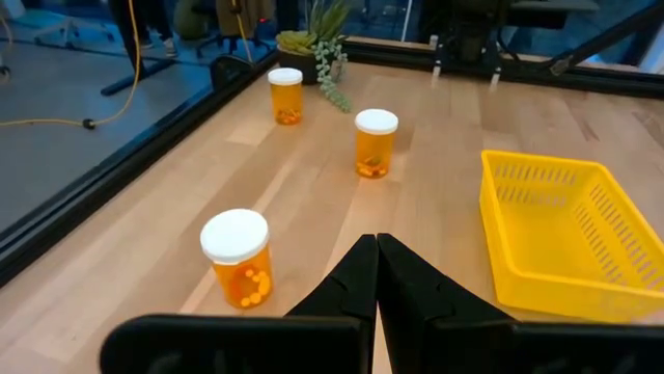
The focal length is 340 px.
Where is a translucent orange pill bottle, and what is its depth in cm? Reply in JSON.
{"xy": [236, 233], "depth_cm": 23.6}
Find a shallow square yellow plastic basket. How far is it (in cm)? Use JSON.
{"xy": [575, 243], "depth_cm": 31.5}
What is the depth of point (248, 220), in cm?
24.6
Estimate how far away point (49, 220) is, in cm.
30.3
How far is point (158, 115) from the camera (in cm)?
230.9
